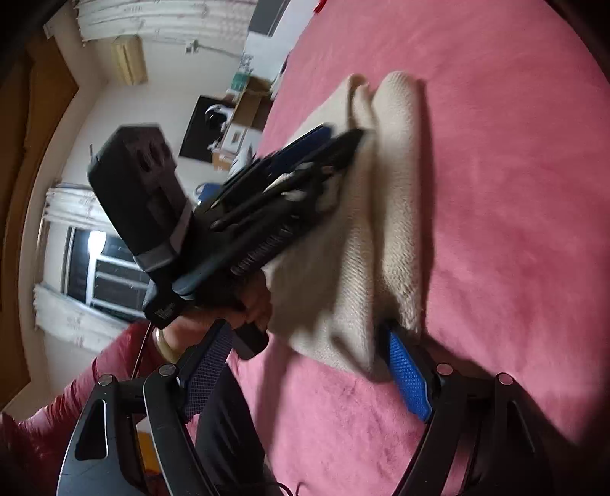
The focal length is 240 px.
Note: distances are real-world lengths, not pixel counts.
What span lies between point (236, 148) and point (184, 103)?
0.958 metres

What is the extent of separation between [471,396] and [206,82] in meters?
2.778

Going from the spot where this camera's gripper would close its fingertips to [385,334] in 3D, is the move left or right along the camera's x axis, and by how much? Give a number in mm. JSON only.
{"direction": "right", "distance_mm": 37}

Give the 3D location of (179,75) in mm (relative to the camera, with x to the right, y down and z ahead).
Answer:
(-1334, -1943, 1652)

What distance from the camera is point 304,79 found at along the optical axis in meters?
0.417

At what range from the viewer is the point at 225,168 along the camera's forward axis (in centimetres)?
204.3

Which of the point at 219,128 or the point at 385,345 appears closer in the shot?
the point at 385,345

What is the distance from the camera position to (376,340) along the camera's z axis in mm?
110

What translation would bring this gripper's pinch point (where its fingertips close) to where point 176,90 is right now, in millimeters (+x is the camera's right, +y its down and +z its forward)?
(-1370, -1830, 1618)

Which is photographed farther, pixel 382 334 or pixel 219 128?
pixel 219 128

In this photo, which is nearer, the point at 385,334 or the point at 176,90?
the point at 385,334

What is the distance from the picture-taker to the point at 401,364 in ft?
0.275

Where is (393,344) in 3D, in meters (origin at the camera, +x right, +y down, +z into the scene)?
(0.039, 0.038, 0.094)

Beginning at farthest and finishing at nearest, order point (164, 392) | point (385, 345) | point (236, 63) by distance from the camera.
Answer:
point (236, 63), point (385, 345), point (164, 392)

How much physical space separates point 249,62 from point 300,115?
1.996 meters

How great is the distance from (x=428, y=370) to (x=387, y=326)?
3.5 centimetres

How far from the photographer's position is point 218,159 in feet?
6.301

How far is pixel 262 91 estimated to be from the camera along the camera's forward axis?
6.151ft

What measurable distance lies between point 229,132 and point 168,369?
2.175 meters

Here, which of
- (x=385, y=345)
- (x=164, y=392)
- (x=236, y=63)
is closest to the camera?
(x=164, y=392)

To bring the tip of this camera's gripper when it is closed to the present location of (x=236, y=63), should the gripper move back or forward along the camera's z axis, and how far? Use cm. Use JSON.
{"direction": "forward", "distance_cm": 146.6}

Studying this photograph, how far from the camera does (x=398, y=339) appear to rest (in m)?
0.091

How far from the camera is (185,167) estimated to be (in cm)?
206.9

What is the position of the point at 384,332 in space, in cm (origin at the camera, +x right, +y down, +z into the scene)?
(3.8, 3.5, 10.5)

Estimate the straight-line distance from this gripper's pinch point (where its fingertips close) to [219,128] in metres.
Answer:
2.387

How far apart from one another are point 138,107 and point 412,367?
297.5 centimetres

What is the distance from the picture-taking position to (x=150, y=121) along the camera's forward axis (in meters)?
1.782
